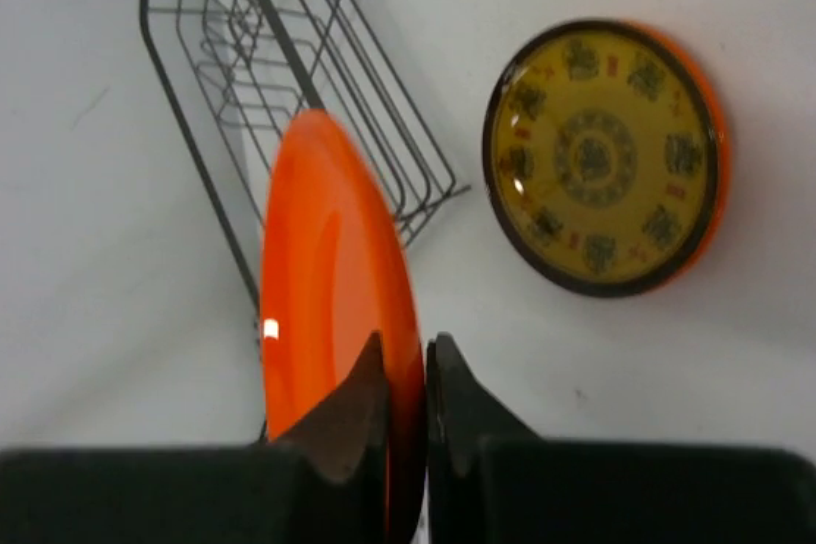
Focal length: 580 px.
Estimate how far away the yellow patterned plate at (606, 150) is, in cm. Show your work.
True size: about 14.5 cm
Edge pixels: (606, 21), (606, 296)
Size in the image = 296 - 21 = 275 px
Depth = focal length * true size / size in the image = 580 * 14.5 / 275 = 30.6 cm
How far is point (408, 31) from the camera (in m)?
0.43
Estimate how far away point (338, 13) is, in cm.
49.1
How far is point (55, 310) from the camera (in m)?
0.77
